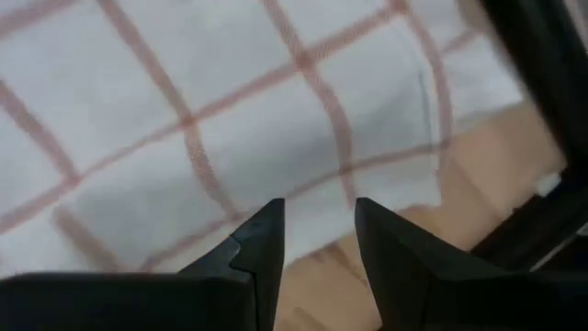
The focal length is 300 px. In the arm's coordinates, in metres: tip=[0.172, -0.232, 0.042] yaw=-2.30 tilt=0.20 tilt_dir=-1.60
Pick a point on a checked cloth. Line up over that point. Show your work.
Checked cloth: at (230, 109)
Going straight down, the gripper lands at: (295, 172)
Gap right in the image ≈ -0.035 m
Gap up in the image ≈ 0.035 m
Image right, in the arm's axes = (cos(yaw), sin(yaw)) = (cos(-2.30), sin(-2.30)) = (-0.666, -0.746)
Image up, in the arm's axes = (-sin(yaw), cos(yaw)) = (0.746, -0.666)
Move = gap right * image right + gap up * image up = -0.035 * (-0.666, -0.746) + 0.035 * (0.746, -0.666) = (0.049, 0.003) m
Goal = tip + move = (0.172, -0.232) + (0.049, 0.003) = (0.221, -0.229) m
Distance to move = sqrt(0.049^2 + 0.003^2) = 0.049 m
Lined up before the move (within 0.02 m)? 0.049 >= 0.02, so no
